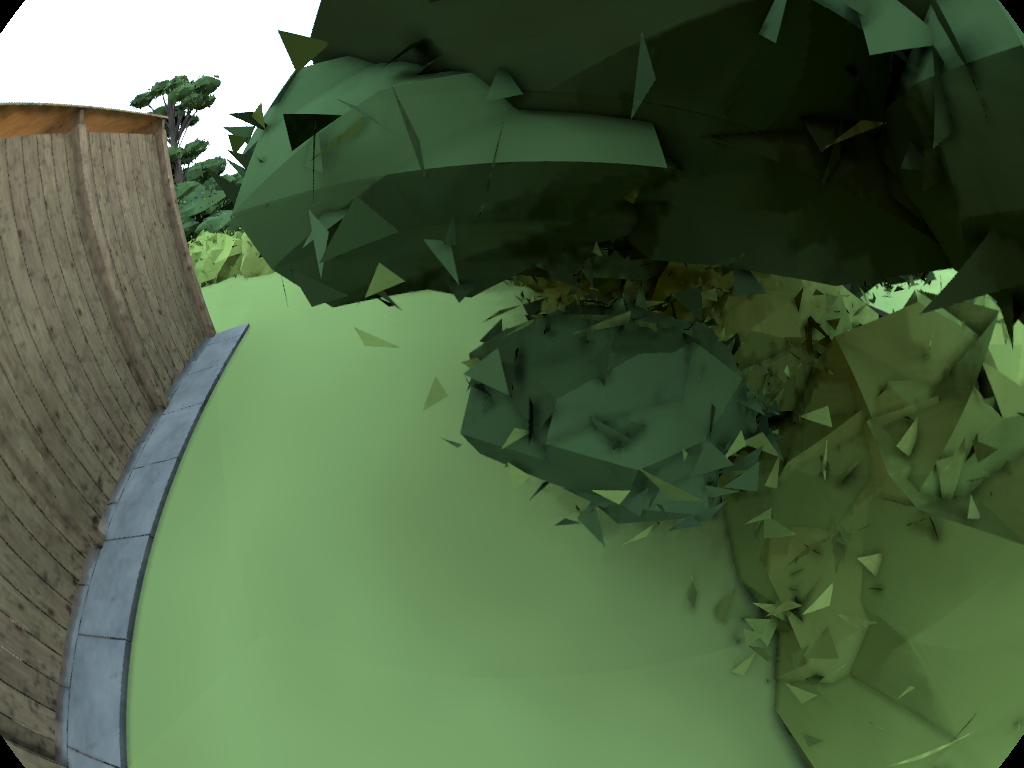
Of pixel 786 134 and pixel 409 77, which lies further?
pixel 409 77

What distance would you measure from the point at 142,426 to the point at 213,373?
2.608 ft

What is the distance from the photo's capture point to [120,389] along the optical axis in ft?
5.083

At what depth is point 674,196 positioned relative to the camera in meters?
0.585

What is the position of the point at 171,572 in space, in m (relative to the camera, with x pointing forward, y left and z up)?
(1.041, 1.554, -0.860)

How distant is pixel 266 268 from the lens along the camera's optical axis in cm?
502.2

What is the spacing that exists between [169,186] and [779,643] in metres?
5.108

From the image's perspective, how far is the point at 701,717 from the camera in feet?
2.264

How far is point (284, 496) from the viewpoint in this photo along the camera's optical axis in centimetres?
148.1

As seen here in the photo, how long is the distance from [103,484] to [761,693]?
3.287 meters

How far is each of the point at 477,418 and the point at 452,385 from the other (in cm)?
108.9

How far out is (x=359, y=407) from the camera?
80.04 inches

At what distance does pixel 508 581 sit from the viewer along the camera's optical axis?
1.174 meters

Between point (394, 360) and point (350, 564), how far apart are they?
59.34 inches

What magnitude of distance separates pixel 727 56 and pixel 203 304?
4.322 meters

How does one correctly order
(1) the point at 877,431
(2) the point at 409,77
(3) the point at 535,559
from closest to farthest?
(2) the point at 409,77, (1) the point at 877,431, (3) the point at 535,559

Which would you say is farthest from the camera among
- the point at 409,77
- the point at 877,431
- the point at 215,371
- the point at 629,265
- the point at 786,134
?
the point at 215,371

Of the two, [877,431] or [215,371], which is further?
[215,371]

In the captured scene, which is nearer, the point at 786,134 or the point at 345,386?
the point at 786,134

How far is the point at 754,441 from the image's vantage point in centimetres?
88.4

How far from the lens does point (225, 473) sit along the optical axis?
5.181ft

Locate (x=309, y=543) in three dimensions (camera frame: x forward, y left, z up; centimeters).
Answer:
(128.2, 83.0, -65.4)

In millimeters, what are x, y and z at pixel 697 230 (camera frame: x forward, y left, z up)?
(640, -370, 306)
